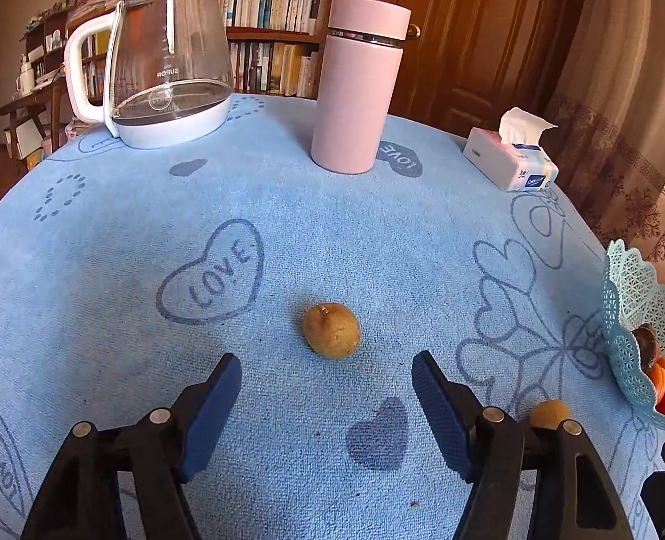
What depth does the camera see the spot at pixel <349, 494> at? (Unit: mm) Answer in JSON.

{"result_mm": 98}

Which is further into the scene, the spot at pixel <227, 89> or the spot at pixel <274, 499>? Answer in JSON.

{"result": "spot at pixel <227, 89>"}

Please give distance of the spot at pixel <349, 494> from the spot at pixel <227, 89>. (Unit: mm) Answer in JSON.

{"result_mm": 368}

